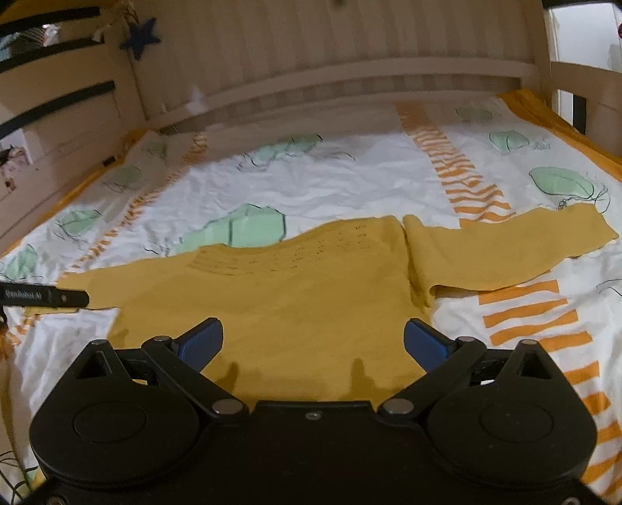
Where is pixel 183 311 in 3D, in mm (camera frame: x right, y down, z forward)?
(-163, 72, 332)

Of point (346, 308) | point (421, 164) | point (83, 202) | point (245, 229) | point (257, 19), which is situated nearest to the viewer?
point (346, 308)

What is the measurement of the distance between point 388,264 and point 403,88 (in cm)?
96.1

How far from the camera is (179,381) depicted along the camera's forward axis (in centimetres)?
6.4

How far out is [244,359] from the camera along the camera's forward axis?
254mm

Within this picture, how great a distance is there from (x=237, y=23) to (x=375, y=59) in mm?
609

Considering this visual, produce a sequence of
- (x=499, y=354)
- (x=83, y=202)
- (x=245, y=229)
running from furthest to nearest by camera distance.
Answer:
(x=83, y=202)
(x=245, y=229)
(x=499, y=354)

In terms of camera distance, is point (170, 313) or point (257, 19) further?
point (257, 19)

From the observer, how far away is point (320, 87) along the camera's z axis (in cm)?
103.9

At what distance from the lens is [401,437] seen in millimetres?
47

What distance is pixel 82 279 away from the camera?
447 mm

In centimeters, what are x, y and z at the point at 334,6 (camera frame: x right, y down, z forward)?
(7.8, -96.5, 82.7)

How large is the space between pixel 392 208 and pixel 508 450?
405 millimetres

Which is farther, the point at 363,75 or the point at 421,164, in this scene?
the point at 363,75

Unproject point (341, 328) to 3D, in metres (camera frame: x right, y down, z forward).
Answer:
(0.025, 0.069, 0.261)

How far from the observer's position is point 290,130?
0.98m

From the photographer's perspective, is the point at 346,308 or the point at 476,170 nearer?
the point at 346,308

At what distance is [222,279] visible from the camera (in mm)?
369

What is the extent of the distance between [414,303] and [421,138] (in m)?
0.57

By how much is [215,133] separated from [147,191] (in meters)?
0.42

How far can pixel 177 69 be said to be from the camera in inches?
42.27

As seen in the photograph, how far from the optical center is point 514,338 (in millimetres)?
202

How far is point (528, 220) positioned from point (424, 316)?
224 mm
